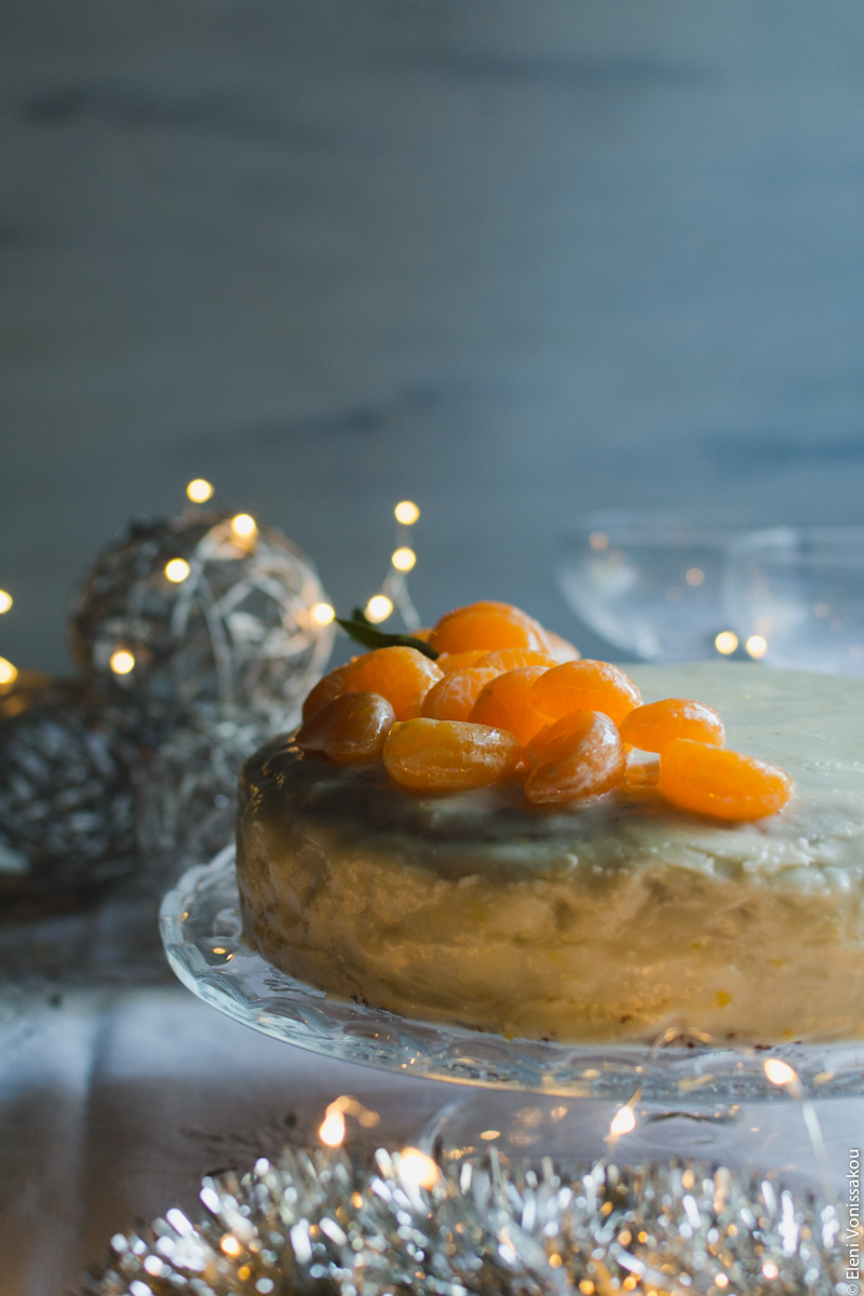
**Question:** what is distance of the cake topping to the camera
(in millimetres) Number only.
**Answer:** 445

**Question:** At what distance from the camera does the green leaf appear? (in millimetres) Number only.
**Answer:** 527

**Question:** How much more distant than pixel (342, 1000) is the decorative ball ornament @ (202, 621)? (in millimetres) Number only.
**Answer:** 270

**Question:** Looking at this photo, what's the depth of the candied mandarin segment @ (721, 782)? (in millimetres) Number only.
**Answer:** 419

